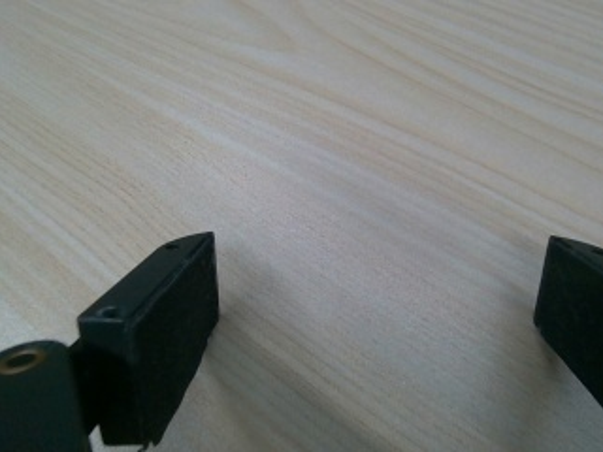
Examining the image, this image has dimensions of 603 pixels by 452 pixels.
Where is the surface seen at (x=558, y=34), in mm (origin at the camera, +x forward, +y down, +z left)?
(150, -74, -100)

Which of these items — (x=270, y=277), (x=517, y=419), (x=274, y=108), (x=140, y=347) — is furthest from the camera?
(x=274, y=108)

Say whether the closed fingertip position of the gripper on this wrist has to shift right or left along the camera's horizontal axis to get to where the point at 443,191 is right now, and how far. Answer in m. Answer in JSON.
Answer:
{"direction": "right", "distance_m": 0.025}

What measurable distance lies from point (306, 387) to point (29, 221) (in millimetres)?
94

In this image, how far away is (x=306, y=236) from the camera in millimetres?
117

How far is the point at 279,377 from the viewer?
10.0 centimetres

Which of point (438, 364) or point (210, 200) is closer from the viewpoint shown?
point (438, 364)

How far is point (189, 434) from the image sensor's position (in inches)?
3.79

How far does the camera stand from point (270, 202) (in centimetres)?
12.4

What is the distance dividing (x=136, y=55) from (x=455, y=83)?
0.387 ft

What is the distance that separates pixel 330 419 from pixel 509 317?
5.2 centimetres

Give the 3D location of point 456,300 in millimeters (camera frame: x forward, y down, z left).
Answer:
(105, 20, -41)

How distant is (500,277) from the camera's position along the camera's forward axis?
0.350ft

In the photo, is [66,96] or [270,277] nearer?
[270,277]

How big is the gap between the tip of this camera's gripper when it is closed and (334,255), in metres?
0.010

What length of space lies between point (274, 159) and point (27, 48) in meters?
0.111

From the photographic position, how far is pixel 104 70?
0.155m

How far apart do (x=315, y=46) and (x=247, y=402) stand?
0.125 meters

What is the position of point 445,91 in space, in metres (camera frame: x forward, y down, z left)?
(0.140, -0.047, -0.051)

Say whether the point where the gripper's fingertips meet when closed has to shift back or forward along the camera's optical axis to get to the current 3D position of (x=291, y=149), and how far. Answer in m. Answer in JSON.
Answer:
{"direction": "forward", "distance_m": 0.021}

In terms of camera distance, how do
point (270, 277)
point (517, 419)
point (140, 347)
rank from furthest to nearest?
point (270, 277) > point (517, 419) > point (140, 347)

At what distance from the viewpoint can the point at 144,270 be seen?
73 millimetres

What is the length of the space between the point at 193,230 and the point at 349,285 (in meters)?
0.048

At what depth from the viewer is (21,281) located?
11.6 centimetres

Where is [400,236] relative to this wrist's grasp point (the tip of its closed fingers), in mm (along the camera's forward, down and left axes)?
(4, -3, -10)

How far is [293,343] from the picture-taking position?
0.341ft

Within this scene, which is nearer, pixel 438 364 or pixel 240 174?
pixel 438 364
